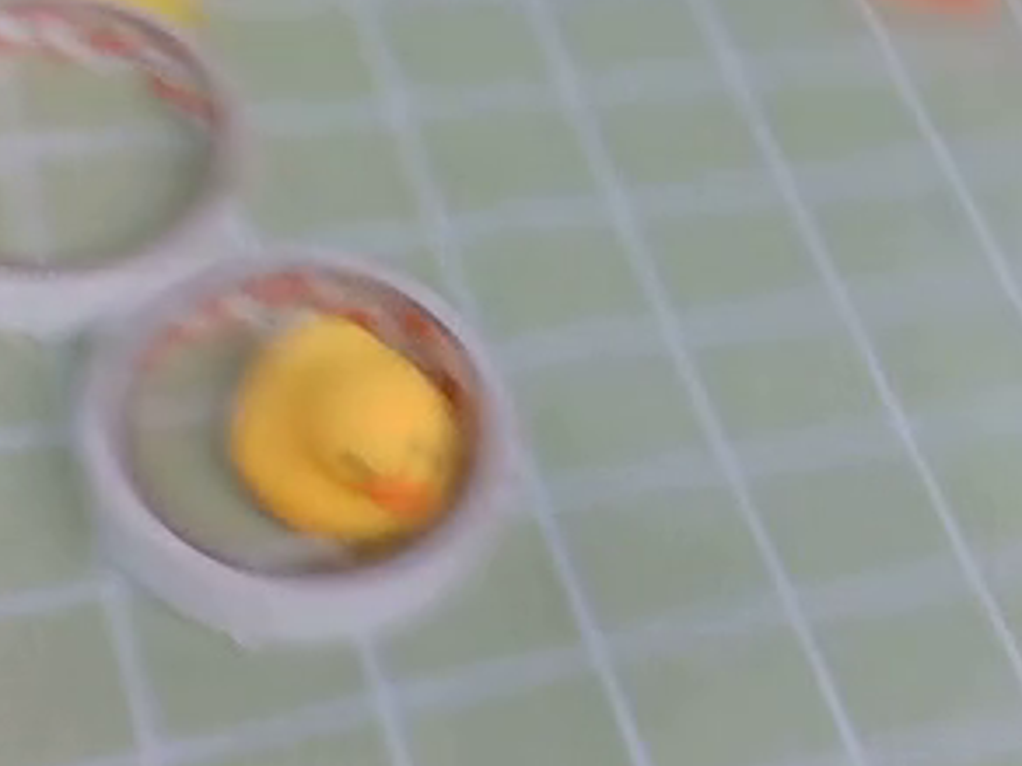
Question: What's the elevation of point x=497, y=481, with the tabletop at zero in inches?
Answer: It's 0.7 in up.

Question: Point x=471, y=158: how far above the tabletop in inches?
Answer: Its height is 0.0 in.

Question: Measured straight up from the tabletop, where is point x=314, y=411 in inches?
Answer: Its height is 1.1 in.

